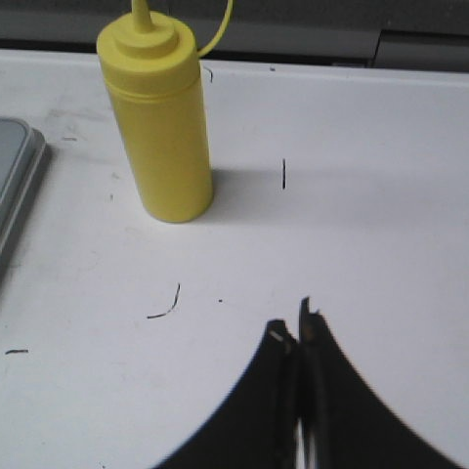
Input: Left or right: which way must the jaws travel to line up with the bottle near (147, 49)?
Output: Left.
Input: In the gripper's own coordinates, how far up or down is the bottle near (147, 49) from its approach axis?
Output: 0.067 metres up.
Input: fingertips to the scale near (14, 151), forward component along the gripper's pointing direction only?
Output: 0.300 metres.
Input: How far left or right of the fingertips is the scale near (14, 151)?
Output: 0.233 metres left.
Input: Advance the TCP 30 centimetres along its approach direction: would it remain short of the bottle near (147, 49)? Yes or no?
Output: No.
